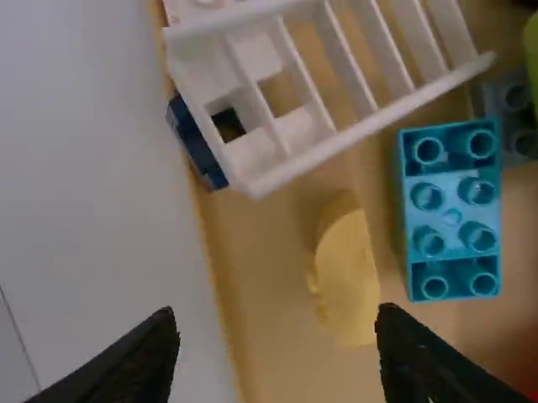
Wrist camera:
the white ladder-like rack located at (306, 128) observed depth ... 3.7 in
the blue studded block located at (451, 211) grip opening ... 1.3 in
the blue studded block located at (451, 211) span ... 2.6 in
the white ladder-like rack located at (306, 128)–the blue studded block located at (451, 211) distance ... 2.6 in
